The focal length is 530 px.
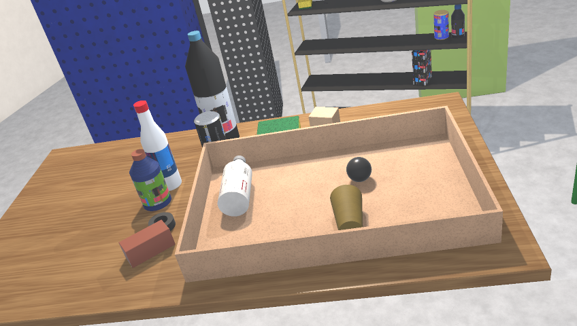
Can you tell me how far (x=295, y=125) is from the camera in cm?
139.9

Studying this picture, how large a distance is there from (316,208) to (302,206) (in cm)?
3.5

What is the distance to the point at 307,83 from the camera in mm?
2805

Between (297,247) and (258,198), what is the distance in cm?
25.9

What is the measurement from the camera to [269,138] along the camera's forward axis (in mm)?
1310

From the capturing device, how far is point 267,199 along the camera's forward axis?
1.21 metres

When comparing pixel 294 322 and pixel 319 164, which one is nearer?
pixel 319 164

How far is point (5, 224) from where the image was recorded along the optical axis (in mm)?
1319

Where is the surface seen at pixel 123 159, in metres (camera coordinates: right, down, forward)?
(-0.462, -0.010, 1.486)

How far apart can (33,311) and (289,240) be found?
1.739ft

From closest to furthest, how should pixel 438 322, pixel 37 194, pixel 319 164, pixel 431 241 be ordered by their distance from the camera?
pixel 431 241, pixel 319 164, pixel 37 194, pixel 438 322

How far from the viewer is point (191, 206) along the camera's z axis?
1.12m

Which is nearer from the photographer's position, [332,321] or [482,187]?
[482,187]

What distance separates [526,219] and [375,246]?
1.54 m

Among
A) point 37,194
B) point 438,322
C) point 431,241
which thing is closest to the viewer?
point 431,241

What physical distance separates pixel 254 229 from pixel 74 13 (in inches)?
58.25

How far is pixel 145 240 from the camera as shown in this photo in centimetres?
109.3

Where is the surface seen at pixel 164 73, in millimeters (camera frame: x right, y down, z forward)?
(-530, -385, 2266)

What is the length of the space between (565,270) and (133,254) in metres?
1.66

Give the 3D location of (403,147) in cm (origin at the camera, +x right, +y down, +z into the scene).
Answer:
(27.7, -3.7, 128.1)

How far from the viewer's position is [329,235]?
96.6 cm

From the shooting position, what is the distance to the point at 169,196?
1272 millimetres
